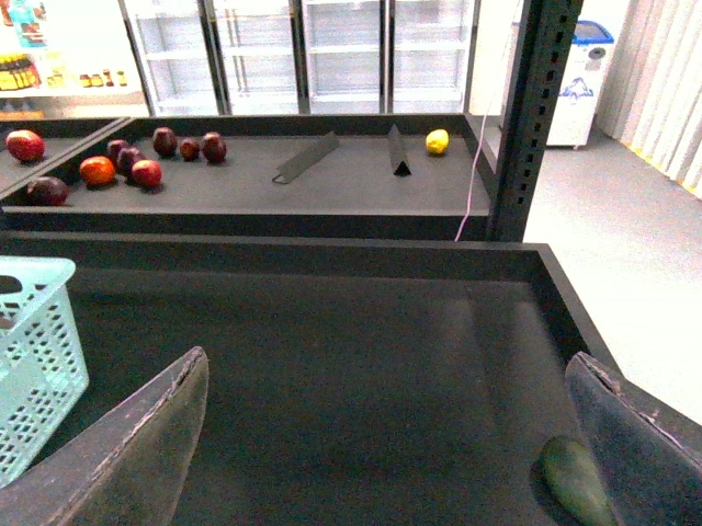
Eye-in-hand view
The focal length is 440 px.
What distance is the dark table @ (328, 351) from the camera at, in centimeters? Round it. 66 centimeters
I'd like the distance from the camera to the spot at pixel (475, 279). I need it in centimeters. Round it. 81 centimeters
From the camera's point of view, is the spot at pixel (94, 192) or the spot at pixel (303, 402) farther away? the spot at pixel (94, 192)
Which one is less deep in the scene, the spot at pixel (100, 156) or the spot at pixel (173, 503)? the spot at pixel (173, 503)
